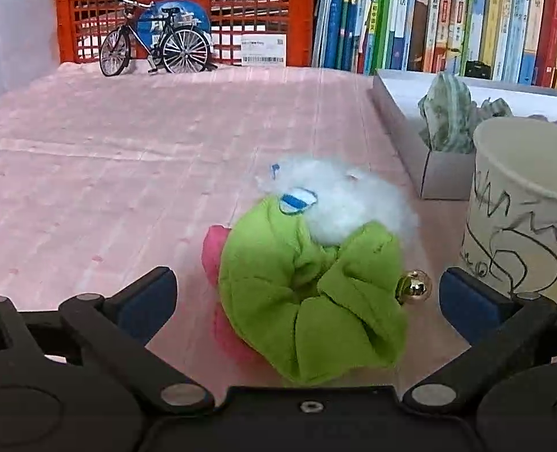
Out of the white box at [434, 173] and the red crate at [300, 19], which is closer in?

the white box

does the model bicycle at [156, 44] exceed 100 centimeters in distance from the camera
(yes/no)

no

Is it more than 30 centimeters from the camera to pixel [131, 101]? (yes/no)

yes

